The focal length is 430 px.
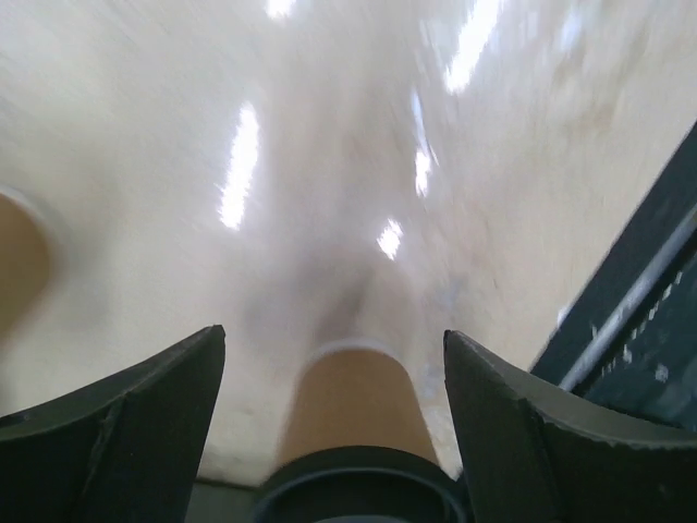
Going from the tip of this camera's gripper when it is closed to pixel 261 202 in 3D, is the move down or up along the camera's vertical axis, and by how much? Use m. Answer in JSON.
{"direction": "up", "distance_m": 0.054}

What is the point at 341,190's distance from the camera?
7.87 inches

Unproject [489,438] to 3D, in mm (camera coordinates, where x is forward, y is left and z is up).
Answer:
(98, -31, -40)

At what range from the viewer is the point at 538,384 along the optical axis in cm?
9.5

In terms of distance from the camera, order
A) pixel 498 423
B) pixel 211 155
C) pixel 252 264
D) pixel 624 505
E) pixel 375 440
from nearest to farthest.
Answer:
pixel 624 505, pixel 498 423, pixel 375 440, pixel 211 155, pixel 252 264

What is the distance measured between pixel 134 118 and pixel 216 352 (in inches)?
4.49

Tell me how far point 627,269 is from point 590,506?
203 millimetres

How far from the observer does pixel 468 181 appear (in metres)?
0.199

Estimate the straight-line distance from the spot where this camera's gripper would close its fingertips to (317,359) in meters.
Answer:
0.093

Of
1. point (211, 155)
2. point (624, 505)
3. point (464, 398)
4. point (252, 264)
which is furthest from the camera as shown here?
point (252, 264)

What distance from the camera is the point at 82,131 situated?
0.605 ft

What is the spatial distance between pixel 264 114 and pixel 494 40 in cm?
10.0

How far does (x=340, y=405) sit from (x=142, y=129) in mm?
149

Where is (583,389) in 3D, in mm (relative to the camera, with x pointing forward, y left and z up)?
(264, -143, -78)

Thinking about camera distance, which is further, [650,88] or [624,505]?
[650,88]

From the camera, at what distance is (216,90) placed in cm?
17.8

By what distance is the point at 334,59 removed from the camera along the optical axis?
0.568 feet

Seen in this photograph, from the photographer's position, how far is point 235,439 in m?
0.281

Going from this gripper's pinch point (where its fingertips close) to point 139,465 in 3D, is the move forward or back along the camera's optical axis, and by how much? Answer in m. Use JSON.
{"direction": "back", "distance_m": 0.060}

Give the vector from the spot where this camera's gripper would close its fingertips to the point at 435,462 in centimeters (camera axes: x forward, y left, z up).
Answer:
(2.1, -4.0, -5.5)

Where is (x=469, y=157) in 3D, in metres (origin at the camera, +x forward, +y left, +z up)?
(0.194, -0.052, 0.049)

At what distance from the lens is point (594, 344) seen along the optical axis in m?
0.249

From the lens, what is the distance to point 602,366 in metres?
0.255

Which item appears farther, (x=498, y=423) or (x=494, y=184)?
(x=494, y=184)

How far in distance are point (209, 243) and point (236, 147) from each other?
5.1cm

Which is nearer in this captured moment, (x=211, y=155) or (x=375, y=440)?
(x=375, y=440)

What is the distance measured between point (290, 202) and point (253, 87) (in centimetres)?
5.2
